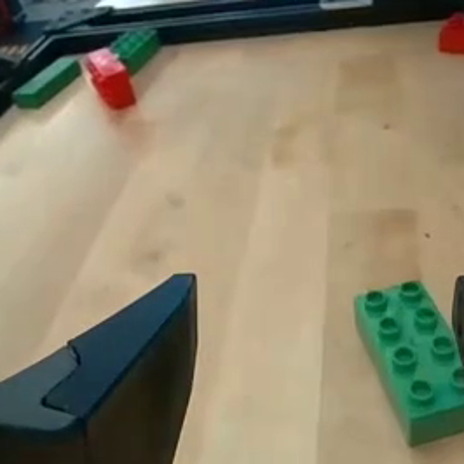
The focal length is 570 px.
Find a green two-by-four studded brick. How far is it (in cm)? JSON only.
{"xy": [414, 361], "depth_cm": 21.6}
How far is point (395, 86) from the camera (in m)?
0.441
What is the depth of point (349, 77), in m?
0.464
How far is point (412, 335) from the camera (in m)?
0.231
